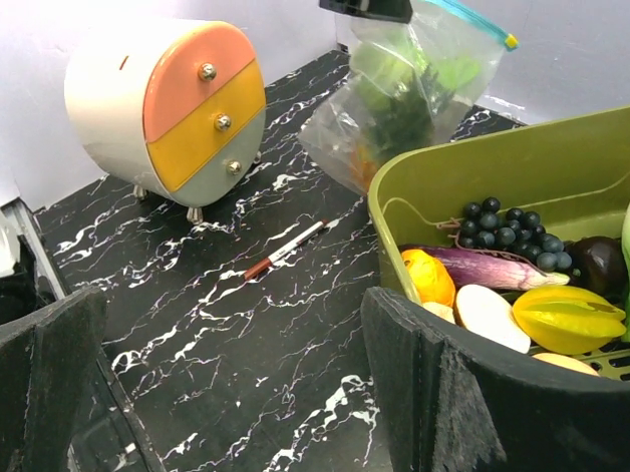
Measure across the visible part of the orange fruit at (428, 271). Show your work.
Physical span ≈ 5.7 cm
Opposite edges: (418, 248), (442, 303)
Span in the image = √((442 − 418)² + (303 − 248)²) = 60 px
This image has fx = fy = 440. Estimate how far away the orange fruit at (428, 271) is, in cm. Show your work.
Depth = focal length × physical span / span in the image = 440 × 5.7 / 60 = 41.8 cm
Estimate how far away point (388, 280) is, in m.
0.41
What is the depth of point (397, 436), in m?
0.12
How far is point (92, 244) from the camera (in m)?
0.68
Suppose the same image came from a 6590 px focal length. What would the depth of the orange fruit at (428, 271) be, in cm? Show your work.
Depth = focal length × physical span / span in the image = 6590 × 5.7 / 60 = 626.0 cm
